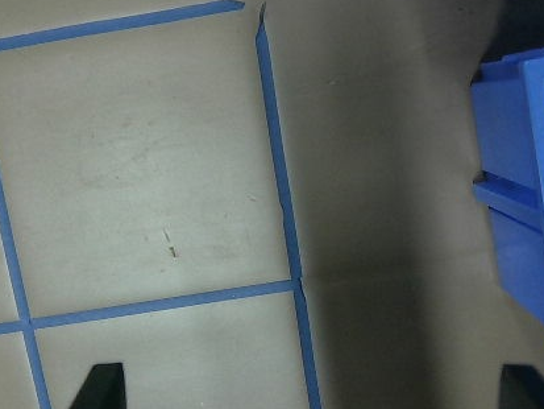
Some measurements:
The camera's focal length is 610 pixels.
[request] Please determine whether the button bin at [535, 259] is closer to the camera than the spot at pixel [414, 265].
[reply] Yep
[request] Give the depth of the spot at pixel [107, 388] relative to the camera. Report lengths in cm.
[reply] 12.9 centimeters
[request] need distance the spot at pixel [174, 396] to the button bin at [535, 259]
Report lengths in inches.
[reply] 12.6 inches
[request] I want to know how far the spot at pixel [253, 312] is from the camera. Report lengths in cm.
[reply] 52.9 centimeters
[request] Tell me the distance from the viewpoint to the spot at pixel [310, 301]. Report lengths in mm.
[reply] 527 millimeters
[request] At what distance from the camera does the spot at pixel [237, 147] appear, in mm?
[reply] 502 millimeters
